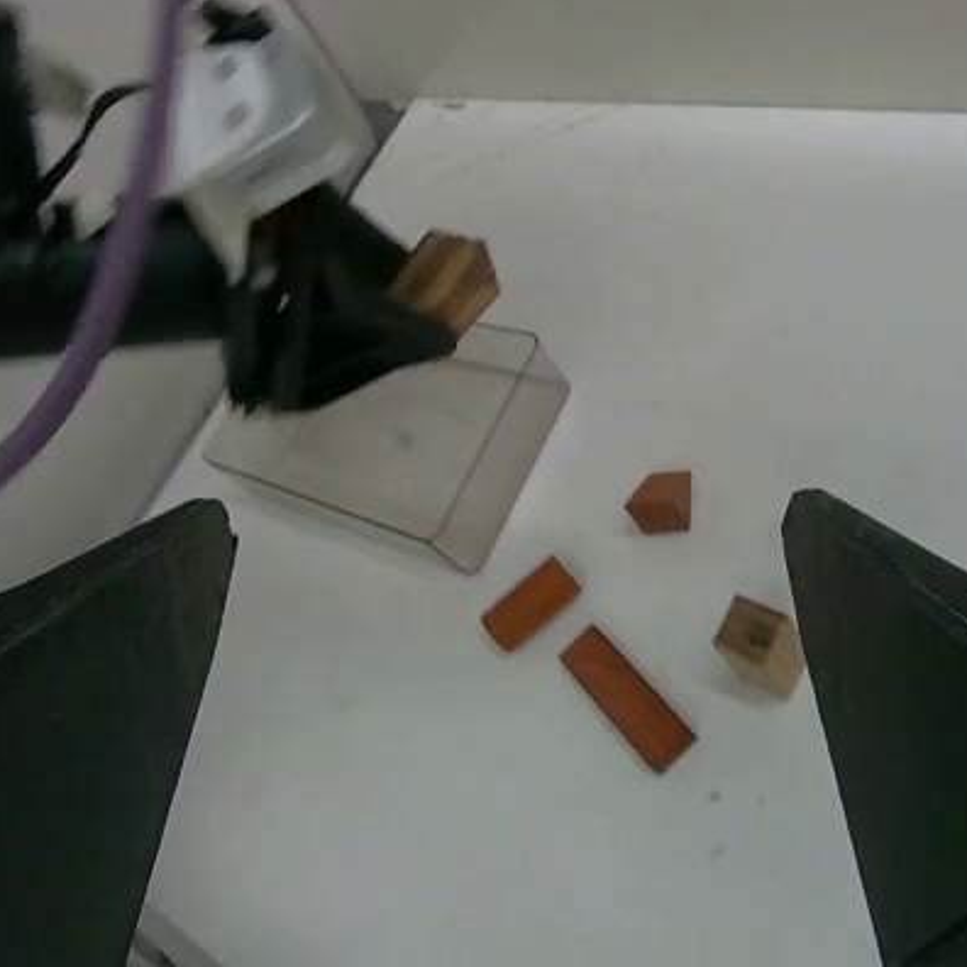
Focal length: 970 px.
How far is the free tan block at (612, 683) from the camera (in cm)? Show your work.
Physical size: about 8.9 cm
Edges: (573, 640), (678, 757)
Size in pixels = sqrt((678 - 573)^2 + (757 - 640)^2) = 157 px
Depth = focal length * physical size / size in pixels = 970 * 8.9 / 157 = 55.0 cm
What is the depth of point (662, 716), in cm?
52.4
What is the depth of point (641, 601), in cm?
58.0
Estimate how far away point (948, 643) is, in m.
0.090
